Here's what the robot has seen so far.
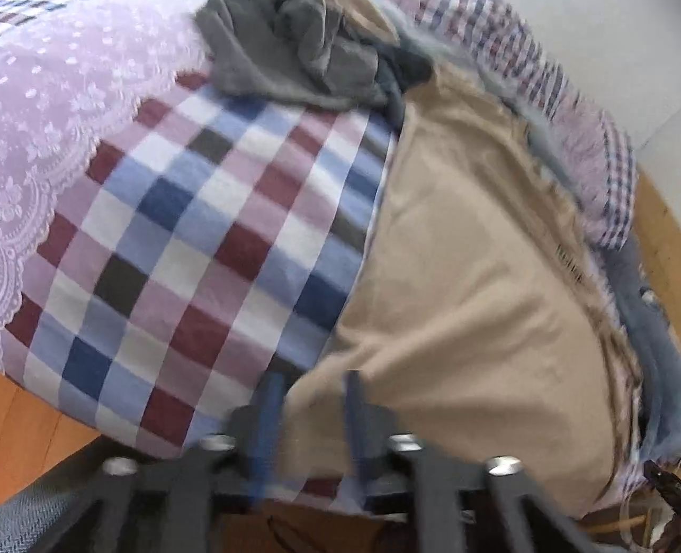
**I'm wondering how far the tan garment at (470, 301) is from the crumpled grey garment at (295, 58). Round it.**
25 centimeters

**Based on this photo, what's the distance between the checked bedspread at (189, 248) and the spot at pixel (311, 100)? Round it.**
16 centimeters

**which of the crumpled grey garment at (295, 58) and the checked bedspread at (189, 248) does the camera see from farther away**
the crumpled grey garment

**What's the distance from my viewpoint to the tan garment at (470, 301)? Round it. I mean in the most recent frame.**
23 centimeters

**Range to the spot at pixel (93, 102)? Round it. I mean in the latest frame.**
14 centimeters

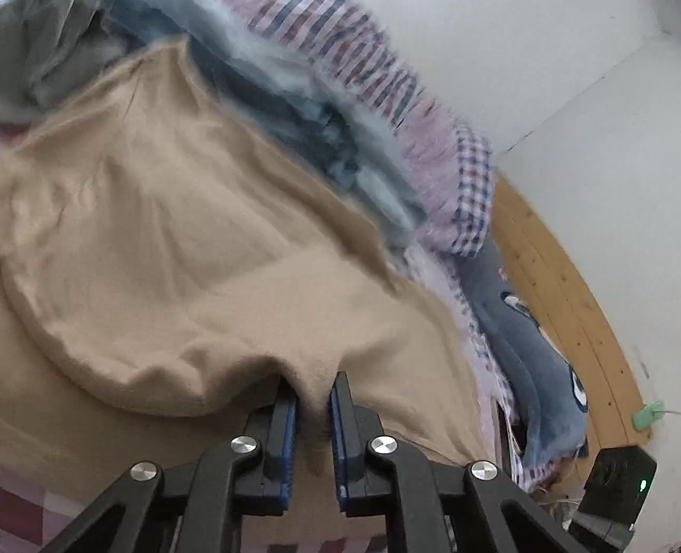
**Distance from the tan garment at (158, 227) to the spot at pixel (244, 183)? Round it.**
12 centimeters

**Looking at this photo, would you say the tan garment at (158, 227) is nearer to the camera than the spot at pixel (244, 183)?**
yes

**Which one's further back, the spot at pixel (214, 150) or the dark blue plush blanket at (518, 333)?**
the dark blue plush blanket at (518, 333)

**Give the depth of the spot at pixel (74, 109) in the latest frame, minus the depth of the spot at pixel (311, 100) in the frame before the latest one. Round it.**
-9 centimeters

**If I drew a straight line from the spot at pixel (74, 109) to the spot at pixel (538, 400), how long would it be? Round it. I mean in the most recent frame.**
89 centimeters

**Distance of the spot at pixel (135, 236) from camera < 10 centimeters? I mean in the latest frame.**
no

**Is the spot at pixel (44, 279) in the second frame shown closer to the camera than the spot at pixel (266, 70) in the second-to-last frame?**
yes

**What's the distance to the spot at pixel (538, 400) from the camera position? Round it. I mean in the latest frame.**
62 centimeters

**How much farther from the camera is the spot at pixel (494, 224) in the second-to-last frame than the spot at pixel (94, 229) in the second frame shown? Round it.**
16 centimeters

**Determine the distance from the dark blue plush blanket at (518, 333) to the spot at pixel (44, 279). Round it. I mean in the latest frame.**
94 centimeters

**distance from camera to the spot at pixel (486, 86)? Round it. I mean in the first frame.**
64 centimeters

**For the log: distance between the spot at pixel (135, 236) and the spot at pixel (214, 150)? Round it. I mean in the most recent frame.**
14 centimeters

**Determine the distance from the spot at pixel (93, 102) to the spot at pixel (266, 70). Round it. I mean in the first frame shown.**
13 centimeters

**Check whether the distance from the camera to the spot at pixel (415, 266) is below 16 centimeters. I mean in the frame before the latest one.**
no

